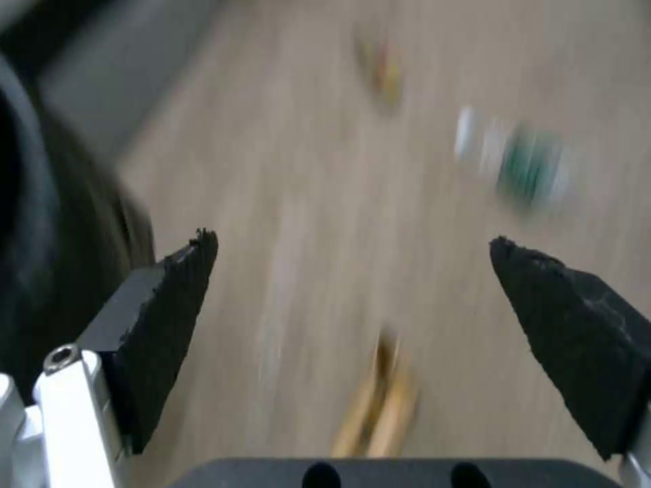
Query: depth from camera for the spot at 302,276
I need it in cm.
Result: It's about 50.9cm away.
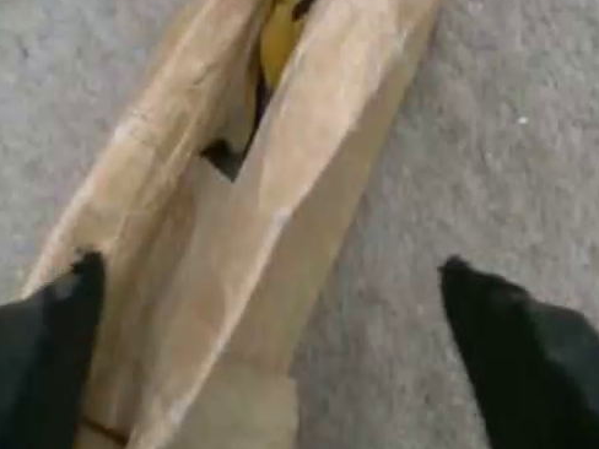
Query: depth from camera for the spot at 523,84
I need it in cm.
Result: It's about 19.7cm away.
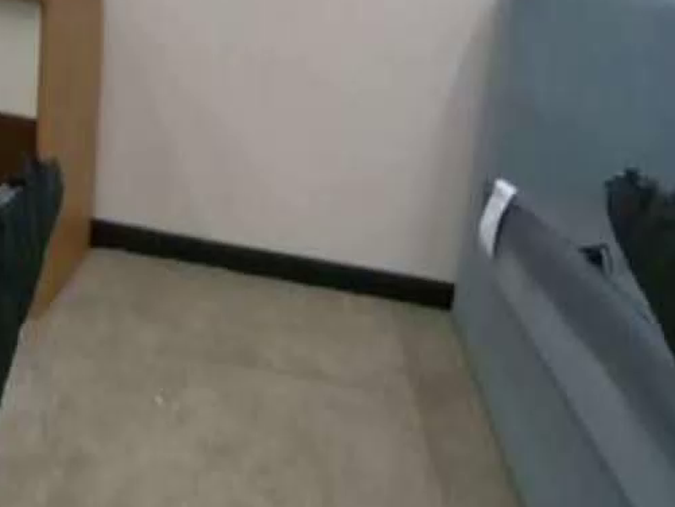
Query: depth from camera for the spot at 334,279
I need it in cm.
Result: It's about 148.8cm away.
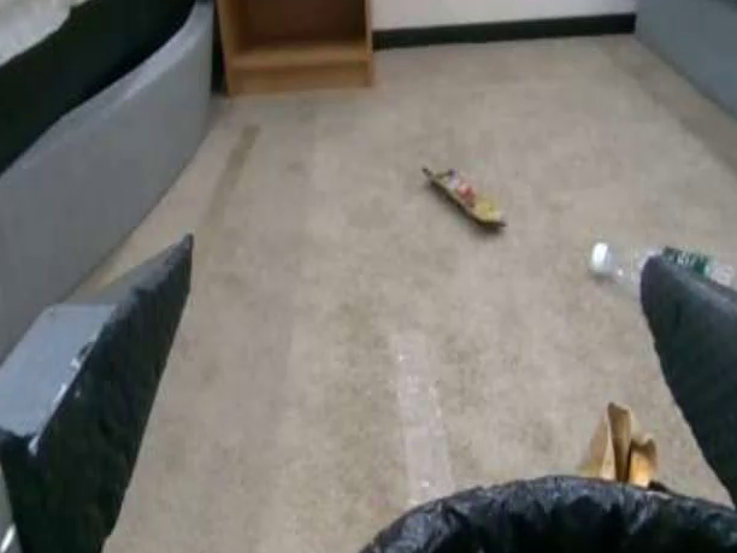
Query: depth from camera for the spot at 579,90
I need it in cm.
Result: It's about 147.2cm away.
